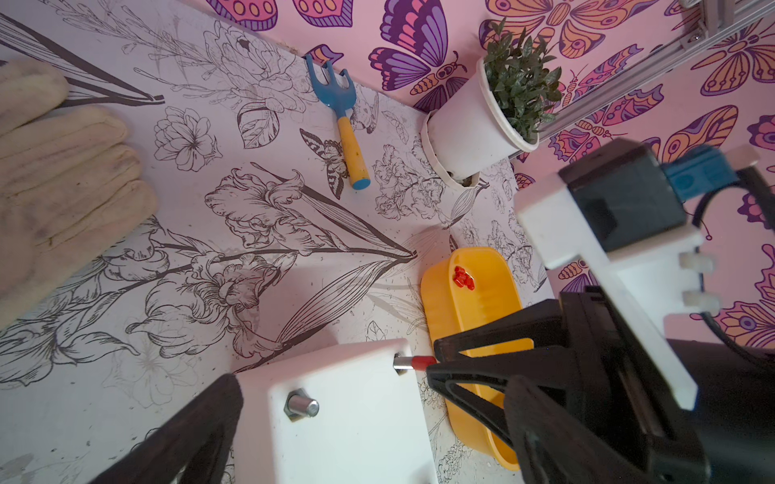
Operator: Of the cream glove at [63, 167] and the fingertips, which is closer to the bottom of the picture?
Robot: the fingertips
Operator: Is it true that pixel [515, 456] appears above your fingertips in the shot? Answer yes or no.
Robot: no
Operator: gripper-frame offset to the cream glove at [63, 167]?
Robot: left by 225 millimetres, then up by 42 millimetres, then forward by 134 millimetres
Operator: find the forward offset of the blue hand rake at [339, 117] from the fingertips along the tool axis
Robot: 363 millimetres
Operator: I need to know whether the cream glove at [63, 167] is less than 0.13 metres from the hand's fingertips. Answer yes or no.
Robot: no
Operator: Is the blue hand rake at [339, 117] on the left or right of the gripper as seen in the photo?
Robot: left
